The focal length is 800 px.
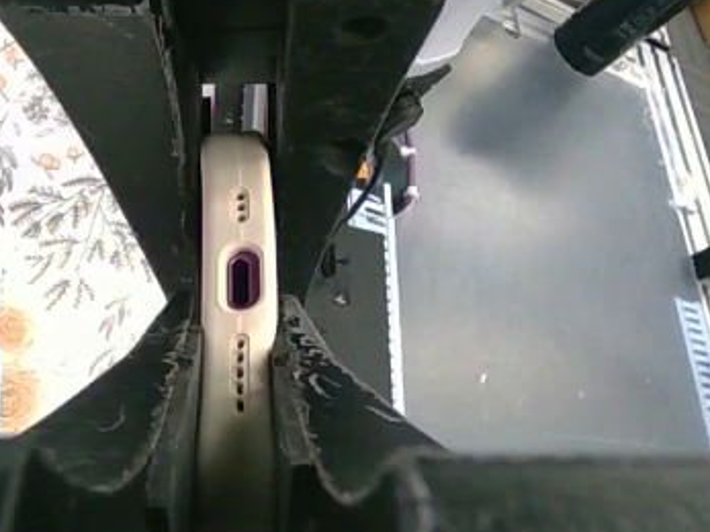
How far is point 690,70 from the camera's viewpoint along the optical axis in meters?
2.973

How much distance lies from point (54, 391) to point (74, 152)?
6.54 inches

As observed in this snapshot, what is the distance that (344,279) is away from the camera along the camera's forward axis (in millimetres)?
599

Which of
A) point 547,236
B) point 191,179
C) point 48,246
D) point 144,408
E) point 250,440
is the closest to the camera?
point 144,408

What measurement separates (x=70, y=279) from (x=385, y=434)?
43.3 centimetres

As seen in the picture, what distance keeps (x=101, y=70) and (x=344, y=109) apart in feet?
0.130

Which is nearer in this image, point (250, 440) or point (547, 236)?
point (250, 440)

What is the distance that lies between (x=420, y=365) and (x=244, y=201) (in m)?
0.490

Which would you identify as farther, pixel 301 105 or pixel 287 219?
pixel 287 219

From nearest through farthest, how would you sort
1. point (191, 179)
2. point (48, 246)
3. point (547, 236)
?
point (191, 179), point (48, 246), point (547, 236)

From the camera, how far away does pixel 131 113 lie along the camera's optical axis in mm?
125

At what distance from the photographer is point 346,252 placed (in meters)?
0.612

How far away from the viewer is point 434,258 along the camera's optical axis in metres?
0.665

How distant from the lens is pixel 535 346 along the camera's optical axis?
68.6 cm

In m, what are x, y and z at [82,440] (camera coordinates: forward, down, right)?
(0.078, 0.017, -0.027)

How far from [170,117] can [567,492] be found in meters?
0.106

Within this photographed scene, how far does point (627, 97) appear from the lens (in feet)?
3.113

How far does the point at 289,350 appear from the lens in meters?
0.112

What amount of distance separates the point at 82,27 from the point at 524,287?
25.01 inches

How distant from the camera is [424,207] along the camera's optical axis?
0.682 m

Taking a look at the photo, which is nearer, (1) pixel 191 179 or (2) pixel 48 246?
(1) pixel 191 179

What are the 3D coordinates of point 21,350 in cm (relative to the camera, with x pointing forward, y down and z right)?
(44.6, 5.0, -19.3)

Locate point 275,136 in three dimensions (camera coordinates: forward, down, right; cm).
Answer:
(14.4, -2.4, -1.5)
